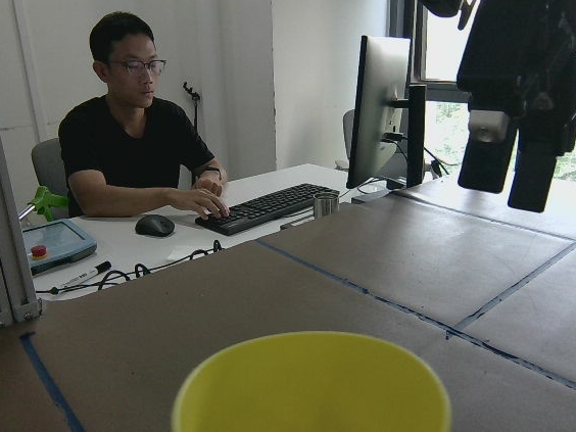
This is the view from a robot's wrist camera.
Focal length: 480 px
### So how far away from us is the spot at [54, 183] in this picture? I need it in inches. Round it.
70

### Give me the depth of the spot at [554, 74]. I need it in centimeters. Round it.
24

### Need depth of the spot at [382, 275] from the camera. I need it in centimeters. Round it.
72

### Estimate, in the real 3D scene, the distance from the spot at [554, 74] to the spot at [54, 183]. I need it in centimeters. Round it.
185

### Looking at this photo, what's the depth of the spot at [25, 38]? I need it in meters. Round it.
2.28

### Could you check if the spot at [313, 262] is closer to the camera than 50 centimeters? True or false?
false

